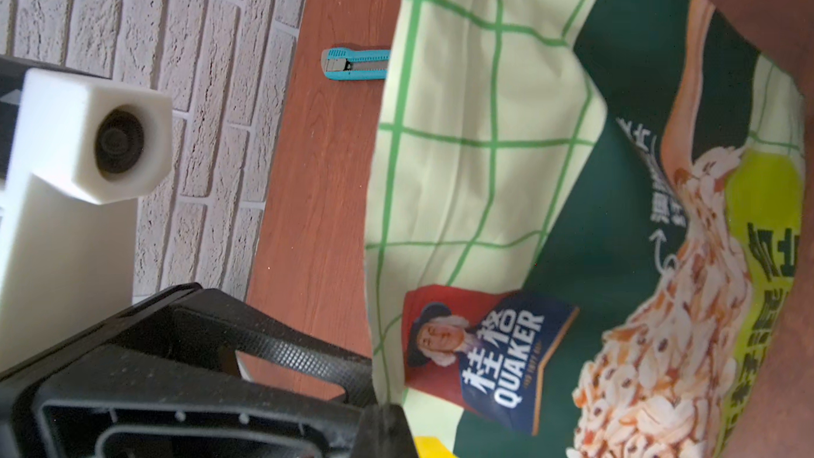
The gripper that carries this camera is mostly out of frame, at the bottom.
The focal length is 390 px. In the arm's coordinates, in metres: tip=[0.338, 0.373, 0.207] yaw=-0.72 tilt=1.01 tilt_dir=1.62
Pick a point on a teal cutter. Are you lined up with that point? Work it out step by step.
Teal cutter: at (345, 63)
Going straight down, the gripper lands at: (641, 355)
Offset right in the image ≈ -0.259 m
Offset up in the image ≈ 0.265 m
Image right, in the arm's axes = (cos(yaw), sin(yaw)) = (cos(-0.72), sin(-0.72)) = (0.752, -0.659)
Image up, in the arm's axes = (-sin(yaw), cos(yaw)) = (0.659, 0.752)
Move = offset right · image right + offset up · image up = -0.259 · (0.752, -0.659) + 0.265 · (0.659, 0.752) = (-0.020, 0.370) m
Target = tip + move = (0.338, 0.373) + (-0.020, 0.370) = (0.318, 0.743) m
Distance to move = √((-0.020)² + 0.370²) = 0.371 m
Lined up (within 0.02 m)? 0.371 ≥ 0.02, so no
